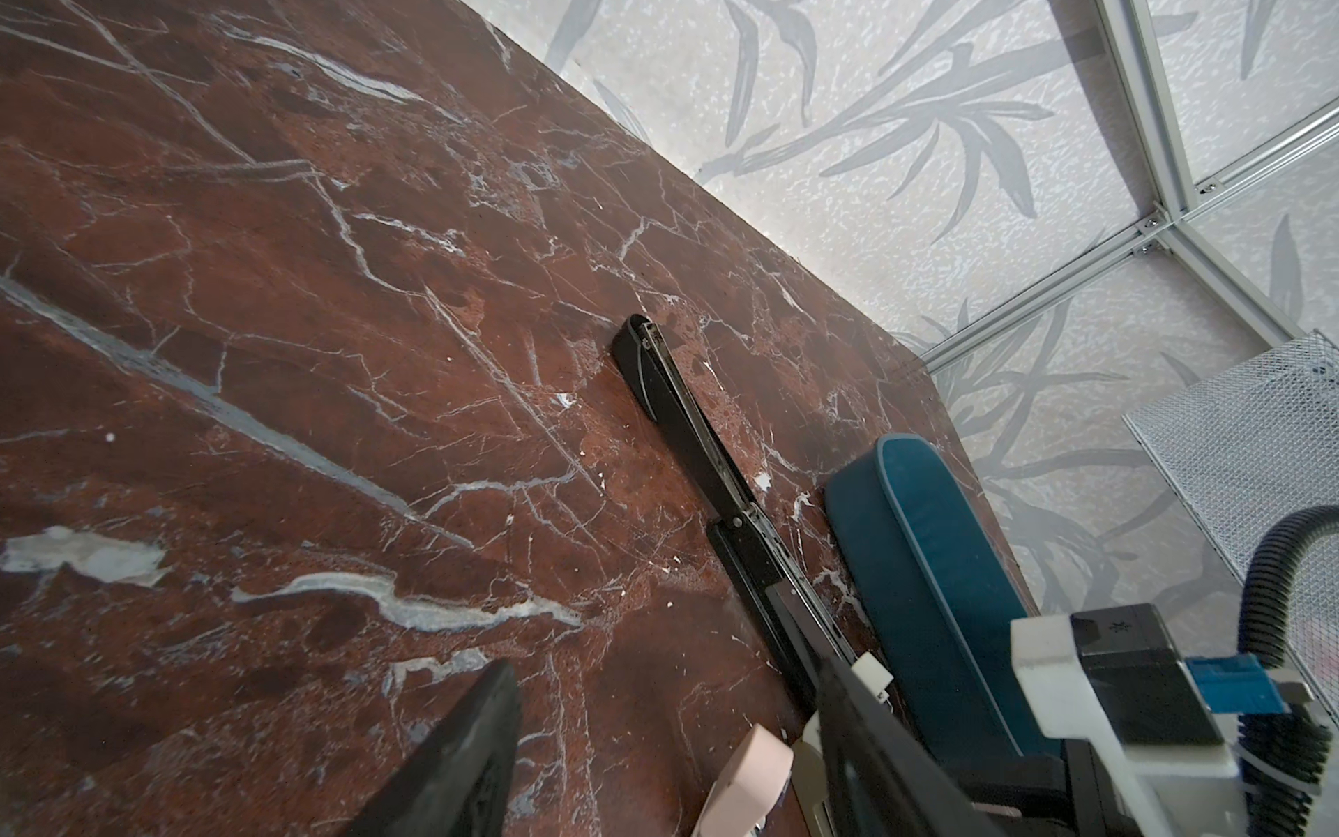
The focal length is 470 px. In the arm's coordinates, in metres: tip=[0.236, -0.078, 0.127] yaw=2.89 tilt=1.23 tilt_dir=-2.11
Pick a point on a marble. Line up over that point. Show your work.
Marble: at (337, 236)
Going straight down, the gripper lands at: (451, 746)
Gap right in the image ≈ -0.109 m
Gap up in the image ≈ 0.193 m
Image right, in the arm's axes = (cos(yaw), sin(yaw)) = (cos(2.89), sin(2.89)) = (-0.969, 0.249)
Image up, in the arm's axes = (-sin(yaw), cos(yaw)) = (-0.249, -0.969)
Move = gap right × image right + gap up × image up = -0.109 × (-0.969, 0.249) + 0.193 × (-0.249, -0.969) = (0.058, -0.214) m
Target = tip + move = (0.236, -0.078) + (0.058, -0.214) = (0.294, -0.292) m
Distance to move = √(0.058² + (-0.214)²) = 0.222 m
Lined up already (within 0.02 m)? 0.222 ≥ 0.02, so no
